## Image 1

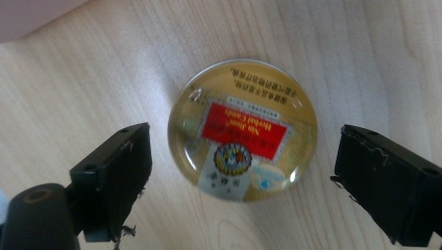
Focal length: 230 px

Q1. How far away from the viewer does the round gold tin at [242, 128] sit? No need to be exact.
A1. Close to 121 mm.

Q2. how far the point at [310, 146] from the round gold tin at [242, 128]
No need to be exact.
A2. Straight line: 39 mm.

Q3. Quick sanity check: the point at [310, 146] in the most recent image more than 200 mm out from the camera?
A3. no

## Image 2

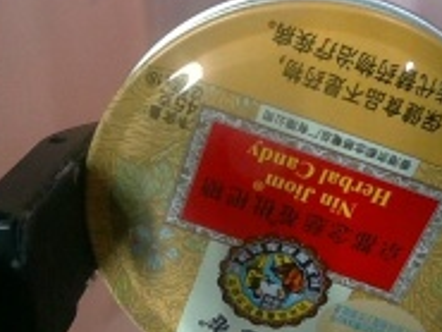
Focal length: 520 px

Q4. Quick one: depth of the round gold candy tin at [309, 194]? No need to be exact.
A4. Somewhere near 81 mm.

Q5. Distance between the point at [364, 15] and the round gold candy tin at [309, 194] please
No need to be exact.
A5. My estimate is 28 mm.

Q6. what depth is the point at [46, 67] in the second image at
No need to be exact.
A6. Estimated at 201 mm.

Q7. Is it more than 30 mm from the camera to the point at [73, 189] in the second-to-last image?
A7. yes

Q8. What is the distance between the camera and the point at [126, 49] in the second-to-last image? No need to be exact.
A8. 121 mm.

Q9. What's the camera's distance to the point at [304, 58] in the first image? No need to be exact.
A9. 120 mm, roughly.

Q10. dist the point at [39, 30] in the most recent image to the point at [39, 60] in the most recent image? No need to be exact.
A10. My estimate is 12 mm.

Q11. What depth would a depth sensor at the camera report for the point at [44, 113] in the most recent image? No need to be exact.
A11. It's roughly 209 mm from the lens.

